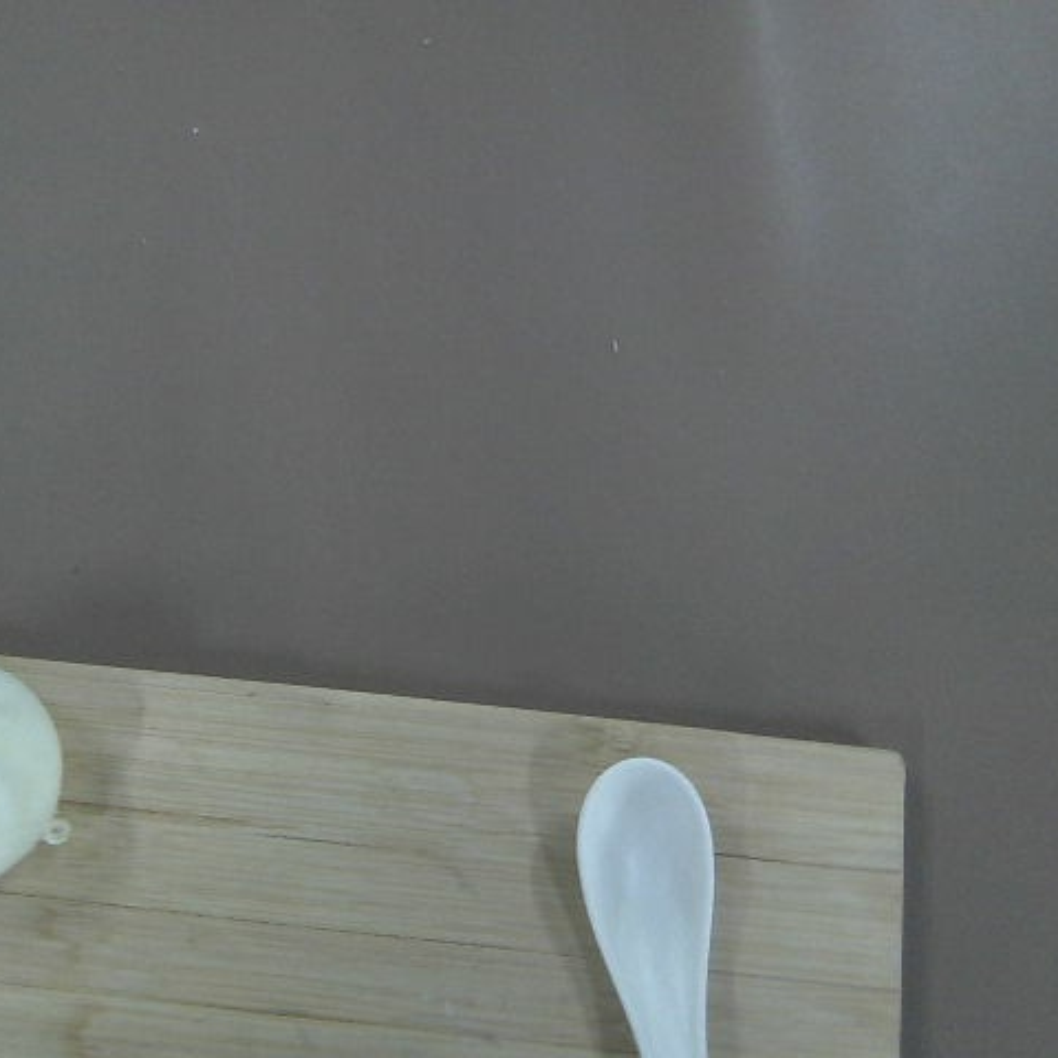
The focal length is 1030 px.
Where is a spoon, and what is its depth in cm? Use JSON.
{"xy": [644, 827], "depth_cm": 27.5}
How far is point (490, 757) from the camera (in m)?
0.289
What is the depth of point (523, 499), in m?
0.321
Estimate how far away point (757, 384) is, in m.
0.333
